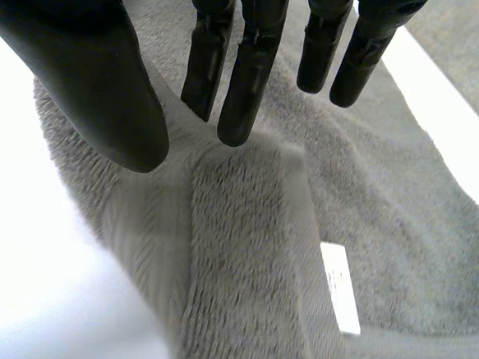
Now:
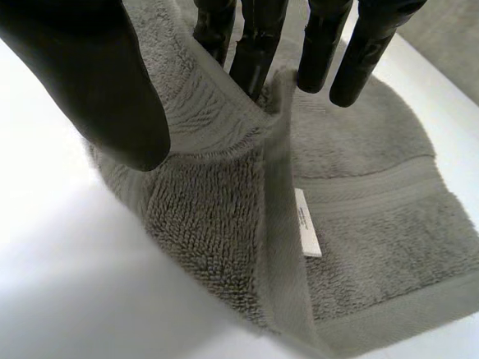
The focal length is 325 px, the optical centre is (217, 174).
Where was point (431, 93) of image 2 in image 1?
out of view
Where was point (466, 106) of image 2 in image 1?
out of view
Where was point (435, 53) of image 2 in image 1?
out of view
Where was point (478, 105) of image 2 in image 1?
out of view
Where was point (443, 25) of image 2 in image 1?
out of view
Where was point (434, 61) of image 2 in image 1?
out of view
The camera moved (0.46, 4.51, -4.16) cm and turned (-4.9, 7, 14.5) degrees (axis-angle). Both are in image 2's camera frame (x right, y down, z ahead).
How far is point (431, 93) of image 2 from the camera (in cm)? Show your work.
Same point in image 1: out of view, so can't triangulate
Estimated depth ≈ 53.2 cm
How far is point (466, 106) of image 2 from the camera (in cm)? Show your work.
Same point in image 1: out of view, so can't triangulate
Estimated depth ≈ 53.8 cm
